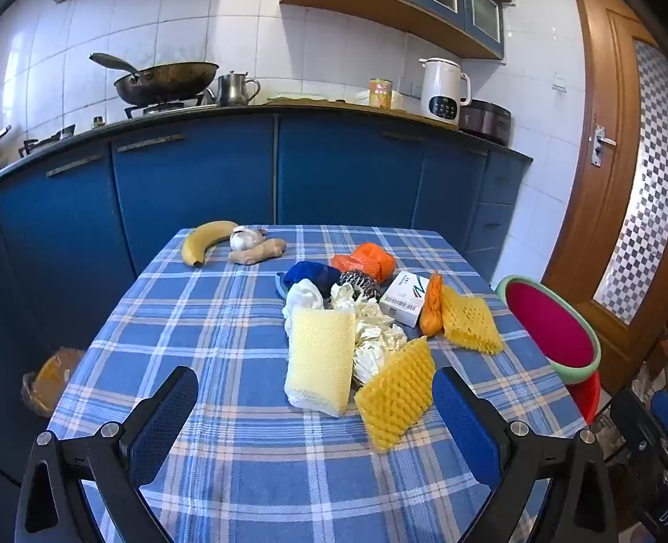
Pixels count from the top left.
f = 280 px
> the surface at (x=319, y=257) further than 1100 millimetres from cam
No
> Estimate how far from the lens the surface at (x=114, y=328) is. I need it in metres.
Roughly 0.249 metres
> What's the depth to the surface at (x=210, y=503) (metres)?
Roughly 0.123 metres
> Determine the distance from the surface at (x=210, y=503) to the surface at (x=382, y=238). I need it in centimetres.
Roughly 48.4 centimetres
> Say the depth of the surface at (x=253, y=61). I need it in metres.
Roughly 0.832 metres
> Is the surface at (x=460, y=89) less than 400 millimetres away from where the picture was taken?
No
